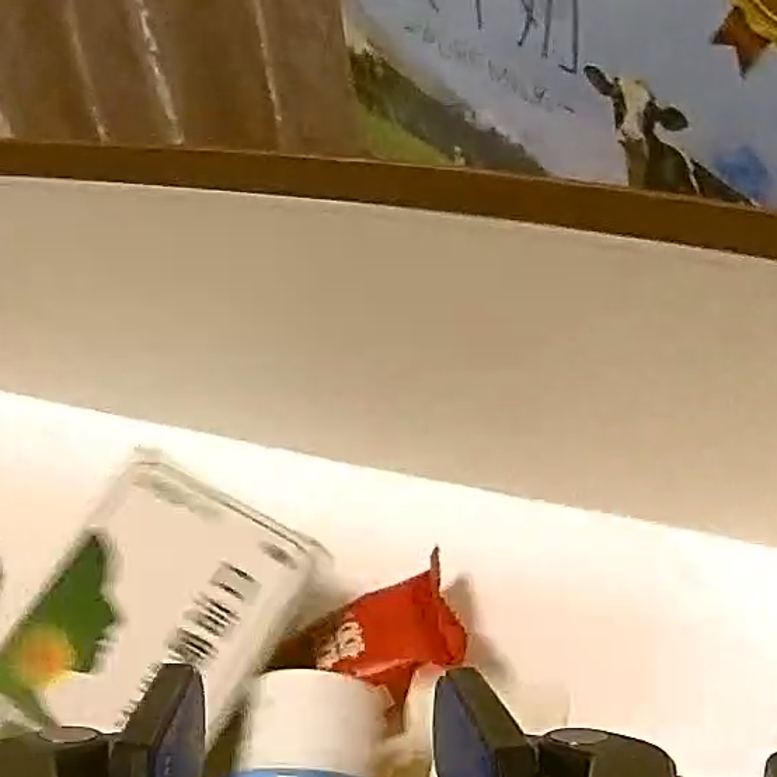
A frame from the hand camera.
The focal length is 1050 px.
**Would a 6.5 cm slot accommodate the white cap at column 307, row 720 widthwise?**
yes

**the depth at the white cap at column 307, row 720, in centimetres? Tell me briefly.**
About 21.8 cm from the camera.

